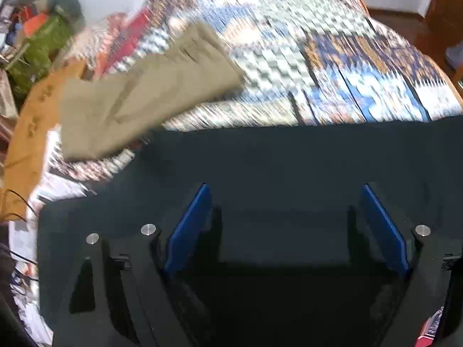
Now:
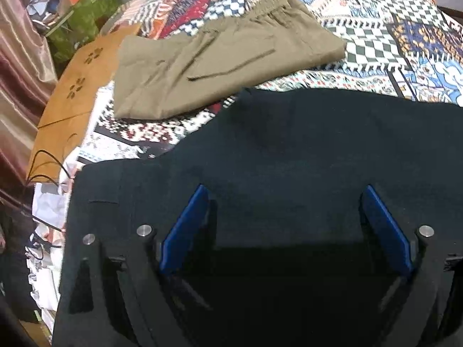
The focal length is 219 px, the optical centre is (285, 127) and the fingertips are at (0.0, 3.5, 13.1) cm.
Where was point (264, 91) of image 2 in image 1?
[166, 129]
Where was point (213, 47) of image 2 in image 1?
[136, 87]
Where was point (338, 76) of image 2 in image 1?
[236, 105]
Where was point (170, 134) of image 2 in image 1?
[106, 173]
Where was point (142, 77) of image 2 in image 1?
[81, 120]
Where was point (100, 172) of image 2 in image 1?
[57, 209]
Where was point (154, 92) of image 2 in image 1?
[90, 133]
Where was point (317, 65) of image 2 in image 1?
[217, 97]
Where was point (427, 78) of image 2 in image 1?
[336, 93]
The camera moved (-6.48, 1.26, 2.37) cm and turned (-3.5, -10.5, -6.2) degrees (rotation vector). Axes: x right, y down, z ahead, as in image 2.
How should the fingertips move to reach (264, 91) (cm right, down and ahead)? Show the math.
In image 1: (166, 129)
Lens distortion: too large to triangulate
Depth ≈ 18.3 cm
Right of the camera = (x - centre x) × depth / focal length = (264 - 285) × 18.3 / 219 = -1.8 cm
Down from the camera = (y - centre y) × depth / focal length = (91 - 127) × 18.3 / 219 = -3.0 cm
From the fingertips = (right, down, depth) - fingertips = (-1.8, -3.0, 18.3) - (0.0, 3.5, 13.1) = (-1.8, -6.5, 5.2) cm
Between the fingers? no
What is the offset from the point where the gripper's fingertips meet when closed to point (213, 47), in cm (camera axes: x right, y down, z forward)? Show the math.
In image 1: (136, 87)
Lens distortion: too large to triangulate
Depth ≈ 27.8 cm
Right of the camera ≈ -10.1 cm
Down from the camera ≈ -11.1 cm
From the fingertips = (right, down, depth) - fingertips = (-10.1, -11.1, 27.8) - (0.0, 3.5, 13.1) = (-10.1, -14.6, 14.7) cm
Between the fingers? no
